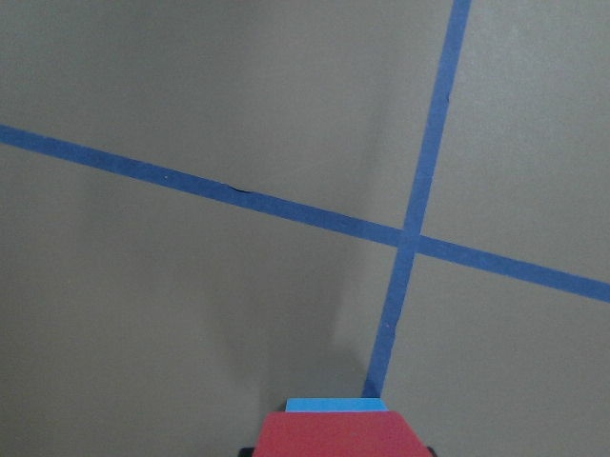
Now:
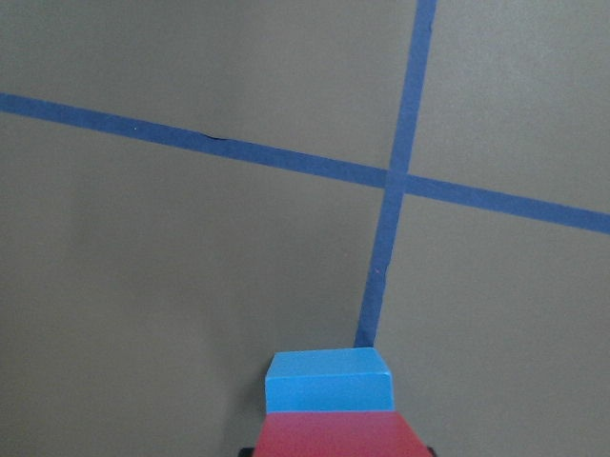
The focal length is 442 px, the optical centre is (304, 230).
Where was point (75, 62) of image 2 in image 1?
[112, 111]
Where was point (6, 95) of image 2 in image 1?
[44, 138]
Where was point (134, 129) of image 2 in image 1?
[165, 177]
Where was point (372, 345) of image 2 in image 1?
[379, 396]
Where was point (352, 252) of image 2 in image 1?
[364, 306]
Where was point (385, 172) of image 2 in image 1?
[399, 232]
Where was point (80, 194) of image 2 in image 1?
[109, 237]
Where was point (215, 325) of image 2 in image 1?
[231, 369]
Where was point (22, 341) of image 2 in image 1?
[45, 374]
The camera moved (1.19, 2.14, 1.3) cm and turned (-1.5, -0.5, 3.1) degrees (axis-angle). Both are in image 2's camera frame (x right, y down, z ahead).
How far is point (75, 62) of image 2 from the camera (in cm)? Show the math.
Match in image 1: (112, 111)
Lens distortion: small
With the camera's turn undone = (112, 111) rotated by (1.5, 0.5, -3.1) degrees = (109, 110)
Shift in y = 110 − 62 = 48 px
Pixels from centre = 110 − 230 = -120 px
Depth = (focal length × move down − pixels from centre × move ahead) ÷ shift = (442 × 2.14 − (-120) × 1.3) ÷ 48 = (945.88 − (-156)) ÷ 48 = 1101.88 ÷ 48 = 23.0 cm
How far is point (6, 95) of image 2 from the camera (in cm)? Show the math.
Match in image 1: (44, 138)
Lens distortion: small
With the camera's turn undone = (44, 138) rotated by (1.5, 0.5, -3.1) degrees = (43, 141)
Shift in y = 141 − 95 = 46 px
Pixels from centre = 141 − 230 = -89 px
Depth = (focal length × move down − pixels from centre × move ahead) ÷ shift = (442 × 2.14 − (-89) × 1.3) ÷ 46 = (945.88 − (-115.7)) ÷ 46 = 1061.58 ÷ 46 = 23.1 cm
